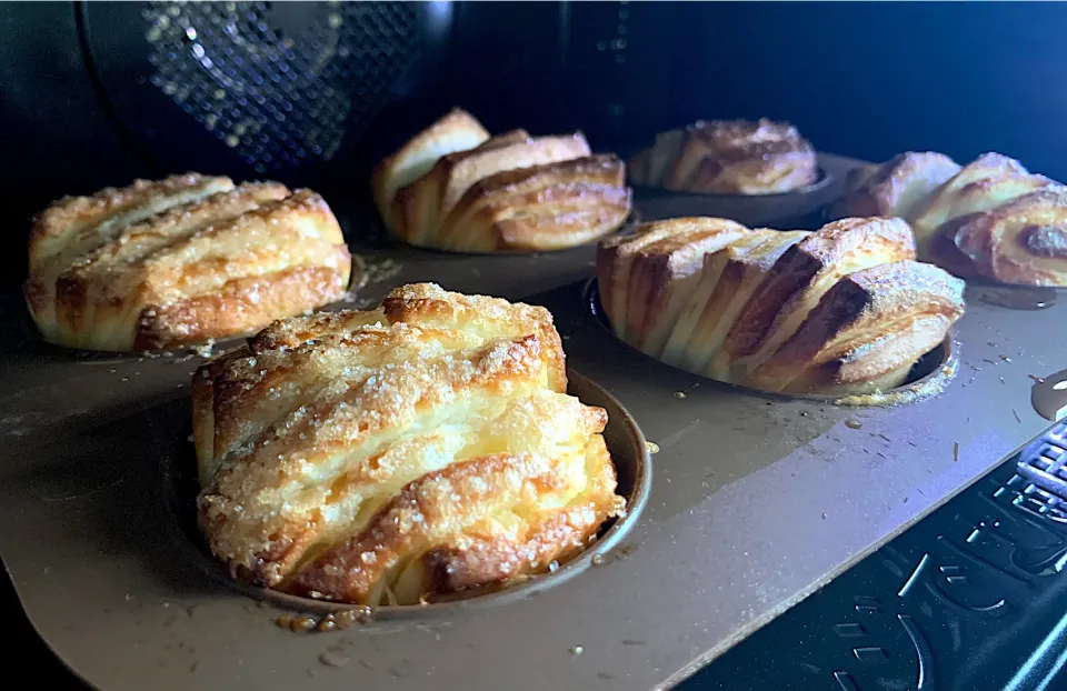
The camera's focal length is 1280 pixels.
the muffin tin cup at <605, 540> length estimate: 7.4 cm
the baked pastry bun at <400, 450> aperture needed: 6.0 cm
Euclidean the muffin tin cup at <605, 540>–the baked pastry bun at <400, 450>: 3.3 cm
